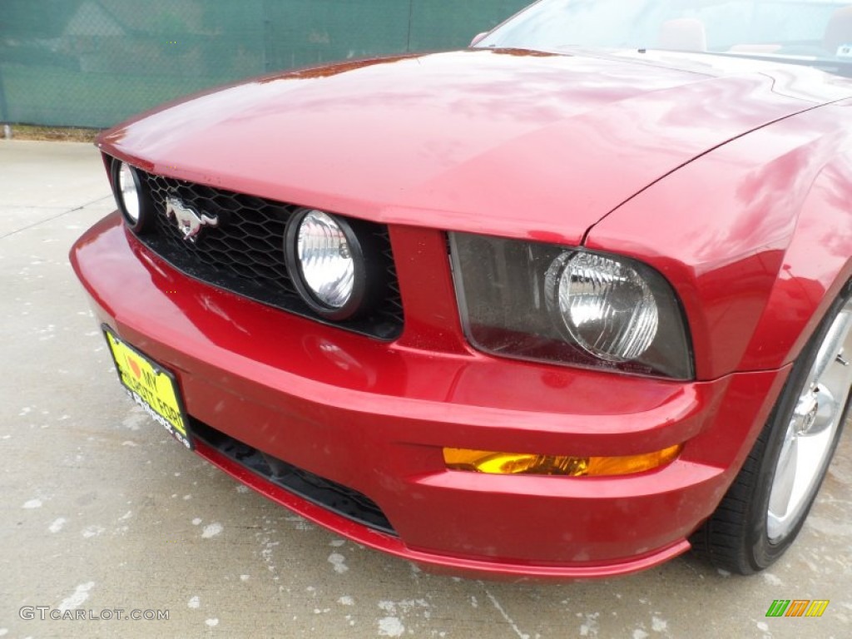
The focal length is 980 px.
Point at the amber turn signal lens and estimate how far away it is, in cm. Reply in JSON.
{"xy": [555, 463], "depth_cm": 147.3}
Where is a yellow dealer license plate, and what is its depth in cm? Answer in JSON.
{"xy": [150, 388], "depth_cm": 187.4}
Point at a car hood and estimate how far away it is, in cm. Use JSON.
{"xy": [463, 136], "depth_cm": 163.5}
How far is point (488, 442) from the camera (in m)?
1.446
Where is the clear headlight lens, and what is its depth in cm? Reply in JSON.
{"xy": [569, 307], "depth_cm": 147.7}
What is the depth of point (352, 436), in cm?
151.1
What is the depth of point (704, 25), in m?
2.493
